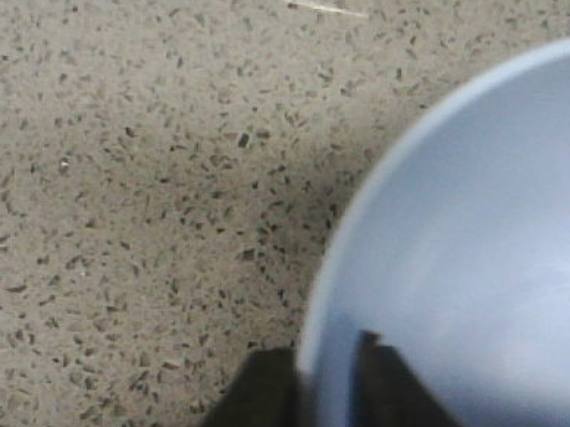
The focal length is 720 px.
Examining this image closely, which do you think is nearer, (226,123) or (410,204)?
(410,204)

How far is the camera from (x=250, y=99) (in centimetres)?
18.0

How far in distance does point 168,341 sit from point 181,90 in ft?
0.201

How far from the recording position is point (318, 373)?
0.116 m

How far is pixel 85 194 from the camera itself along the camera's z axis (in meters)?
0.174

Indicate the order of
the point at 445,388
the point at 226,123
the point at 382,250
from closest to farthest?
the point at 382,250
the point at 445,388
the point at 226,123

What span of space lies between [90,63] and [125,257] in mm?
50

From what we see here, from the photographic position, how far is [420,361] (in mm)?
155

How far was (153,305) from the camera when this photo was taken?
16.8cm

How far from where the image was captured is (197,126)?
0.584ft

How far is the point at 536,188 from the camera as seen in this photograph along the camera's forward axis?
0.150 metres

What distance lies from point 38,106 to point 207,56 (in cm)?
4.2

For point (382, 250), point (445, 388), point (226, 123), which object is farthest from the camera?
point (226, 123)

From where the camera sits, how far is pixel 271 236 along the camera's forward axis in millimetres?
172

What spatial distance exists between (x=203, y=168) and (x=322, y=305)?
67 millimetres

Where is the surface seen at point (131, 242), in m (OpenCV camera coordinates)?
(-0.036, 0.007, 0.171)

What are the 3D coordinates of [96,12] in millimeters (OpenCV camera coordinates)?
(-47, -50, 185)

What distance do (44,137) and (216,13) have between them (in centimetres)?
5.2

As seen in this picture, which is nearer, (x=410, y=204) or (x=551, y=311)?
(x=410, y=204)

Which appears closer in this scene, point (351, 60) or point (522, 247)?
point (522, 247)

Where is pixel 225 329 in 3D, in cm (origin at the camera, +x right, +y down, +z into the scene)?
(-1.4, 2.7, 16.6)

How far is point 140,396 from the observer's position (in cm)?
16.3
